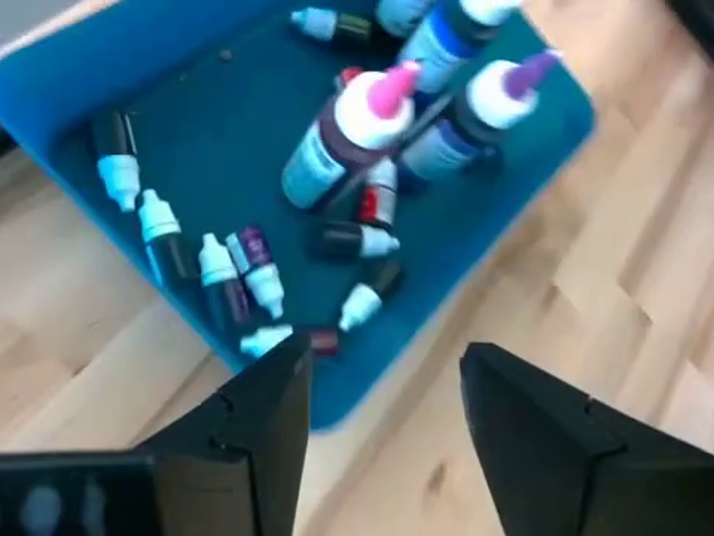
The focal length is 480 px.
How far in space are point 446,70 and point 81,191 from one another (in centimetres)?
20.3

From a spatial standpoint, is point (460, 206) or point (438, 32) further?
point (460, 206)

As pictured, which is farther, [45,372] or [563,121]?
[563,121]

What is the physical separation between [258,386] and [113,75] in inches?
8.15

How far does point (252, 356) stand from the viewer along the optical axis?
9.32 inches

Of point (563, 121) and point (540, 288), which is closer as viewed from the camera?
point (563, 121)

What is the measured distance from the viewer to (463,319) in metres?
0.301

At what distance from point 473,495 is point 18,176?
0.293 meters

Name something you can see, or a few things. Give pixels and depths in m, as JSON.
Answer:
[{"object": "taller squeeze bottles", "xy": [351, 127], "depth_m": 0.191}, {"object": "teal bin", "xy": [210, 134], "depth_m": 0.260}, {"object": "food coloring", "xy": [232, 276], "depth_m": 0.233}]

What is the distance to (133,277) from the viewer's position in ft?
0.766

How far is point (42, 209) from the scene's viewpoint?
224 millimetres

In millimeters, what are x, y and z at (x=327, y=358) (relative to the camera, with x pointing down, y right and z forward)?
(46, -15, 246)

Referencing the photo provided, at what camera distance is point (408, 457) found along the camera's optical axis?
0.269 metres

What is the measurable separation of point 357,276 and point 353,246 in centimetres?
2.1

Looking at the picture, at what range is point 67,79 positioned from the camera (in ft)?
0.661

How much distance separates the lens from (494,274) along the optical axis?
0.318 metres

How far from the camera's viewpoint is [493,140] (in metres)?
0.235

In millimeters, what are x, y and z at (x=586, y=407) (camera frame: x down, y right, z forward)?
(21, 35, 73)
